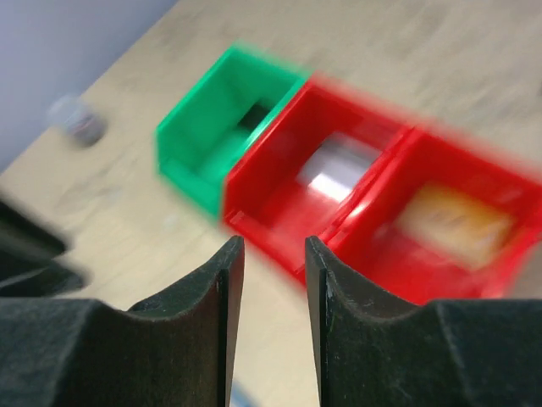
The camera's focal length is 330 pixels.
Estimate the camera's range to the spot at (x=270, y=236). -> Along the camera's viewing axis, the spot at (x=270, y=236) is 33.7cm out.
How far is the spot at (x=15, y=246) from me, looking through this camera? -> In this image, the depth of the spot at (x=15, y=246) is roughly 20.3cm.
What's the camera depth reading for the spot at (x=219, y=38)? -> The picture puts the spot at (x=219, y=38) at a depth of 53.0cm.
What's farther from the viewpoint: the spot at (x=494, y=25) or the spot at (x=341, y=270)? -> From the camera's viewpoint, the farther of the spot at (x=494, y=25) and the spot at (x=341, y=270) is the spot at (x=494, y=25).
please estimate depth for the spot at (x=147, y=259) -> The camera is separated from the spot at (x=147, y=259) by 40.6cm.
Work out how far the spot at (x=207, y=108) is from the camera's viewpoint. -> The spot at (x=207, y=108) has a depth from the camera of 41.2cm.
